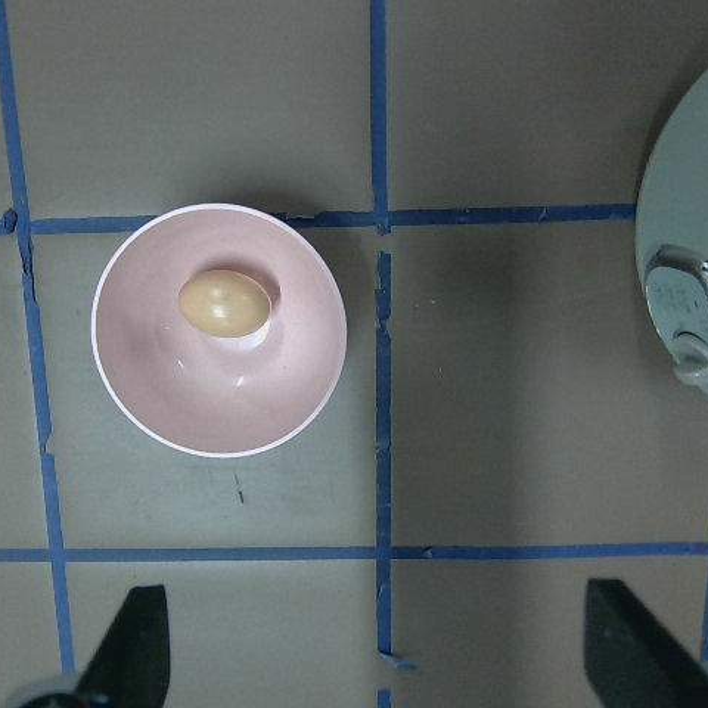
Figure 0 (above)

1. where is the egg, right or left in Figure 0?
left
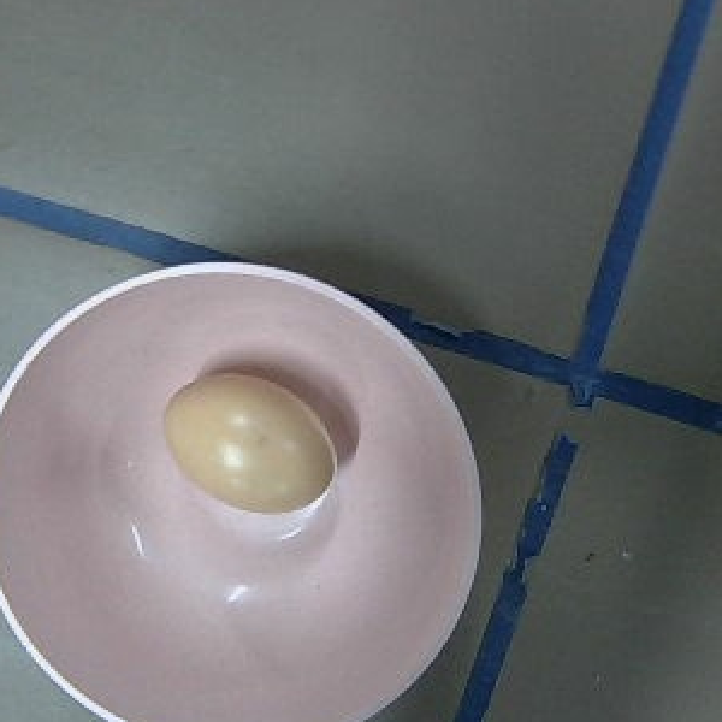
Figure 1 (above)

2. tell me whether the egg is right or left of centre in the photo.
left
